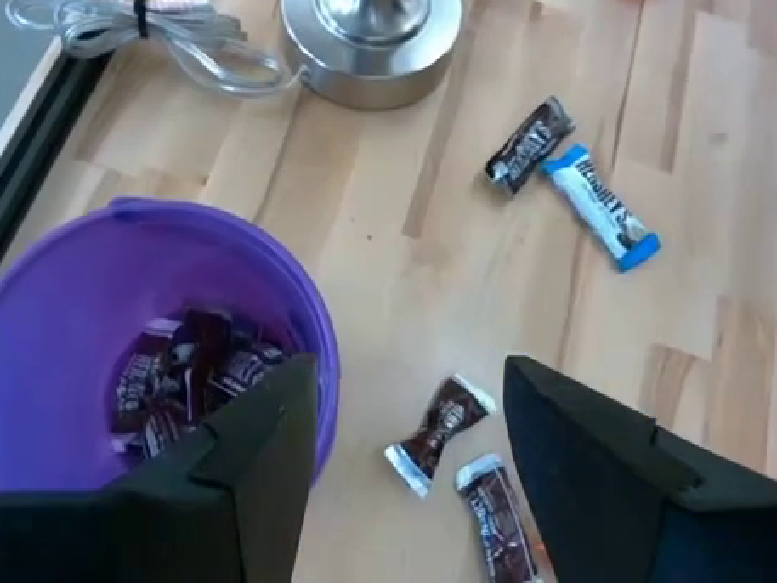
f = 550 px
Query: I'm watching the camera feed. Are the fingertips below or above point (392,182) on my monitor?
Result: below
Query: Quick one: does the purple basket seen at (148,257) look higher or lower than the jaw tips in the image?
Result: higher
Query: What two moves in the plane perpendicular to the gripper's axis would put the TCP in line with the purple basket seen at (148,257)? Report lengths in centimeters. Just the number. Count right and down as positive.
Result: [-11.5, 2.4]
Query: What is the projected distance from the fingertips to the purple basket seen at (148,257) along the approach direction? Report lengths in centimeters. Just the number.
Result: 15.8
